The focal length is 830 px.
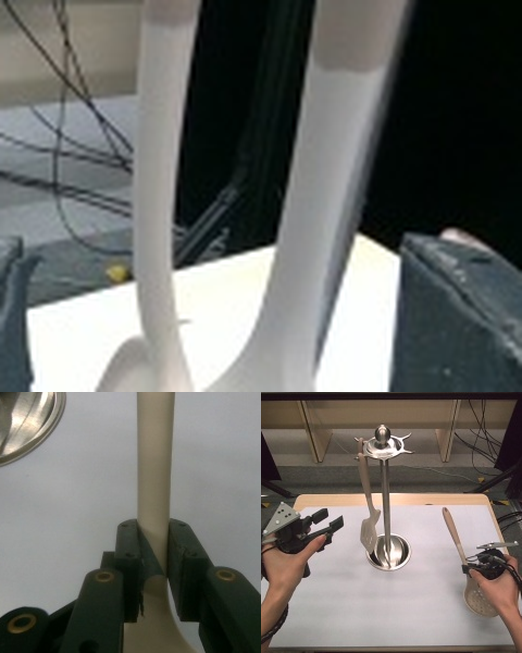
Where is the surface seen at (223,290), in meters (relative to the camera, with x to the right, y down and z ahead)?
(-0.032, 0.076, 0.654)

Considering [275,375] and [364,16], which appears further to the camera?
[275,375]

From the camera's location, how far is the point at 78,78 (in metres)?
1.855

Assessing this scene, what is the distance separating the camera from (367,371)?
56.0cm

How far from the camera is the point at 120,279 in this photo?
6.032ft

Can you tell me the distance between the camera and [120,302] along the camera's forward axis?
2.001 ft

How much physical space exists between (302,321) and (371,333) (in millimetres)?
413

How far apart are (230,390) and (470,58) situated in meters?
1.301

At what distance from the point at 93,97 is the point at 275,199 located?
1.732 ft

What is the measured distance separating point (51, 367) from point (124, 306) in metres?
0.112

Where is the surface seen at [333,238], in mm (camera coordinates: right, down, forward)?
(16, 10, 195)

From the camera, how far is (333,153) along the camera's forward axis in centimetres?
18.1

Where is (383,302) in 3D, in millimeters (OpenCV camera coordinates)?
(92, 83, 654)

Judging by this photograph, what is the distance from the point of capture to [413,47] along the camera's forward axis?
4.979 feet

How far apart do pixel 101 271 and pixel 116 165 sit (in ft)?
1.190

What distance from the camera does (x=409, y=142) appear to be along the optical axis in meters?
1.552

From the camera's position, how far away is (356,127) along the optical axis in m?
0.178

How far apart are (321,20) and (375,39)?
0.037 ft

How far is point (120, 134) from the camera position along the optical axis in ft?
6.580
